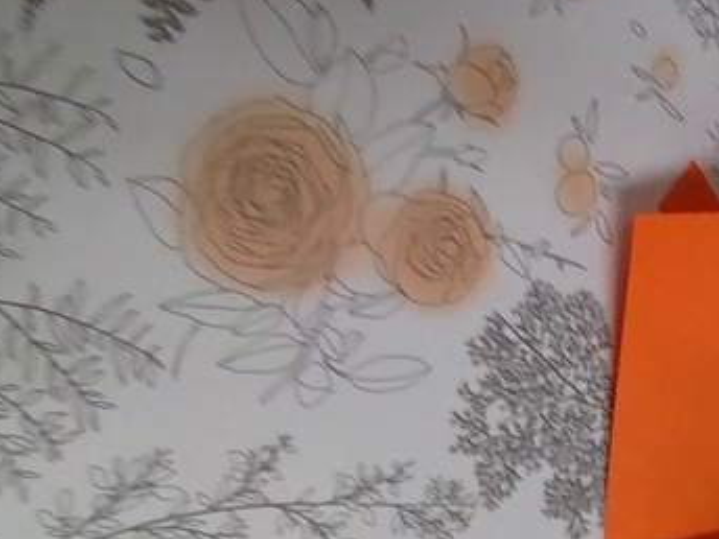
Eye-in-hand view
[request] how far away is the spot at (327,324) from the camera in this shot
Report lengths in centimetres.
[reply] Around 17.8 cm.
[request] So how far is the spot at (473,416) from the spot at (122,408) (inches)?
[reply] Around 3.3 in, point to point.
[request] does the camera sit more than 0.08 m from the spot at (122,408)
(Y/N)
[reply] Y
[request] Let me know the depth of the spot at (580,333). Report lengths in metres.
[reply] 0.211 m or so.
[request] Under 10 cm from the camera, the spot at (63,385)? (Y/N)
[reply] N
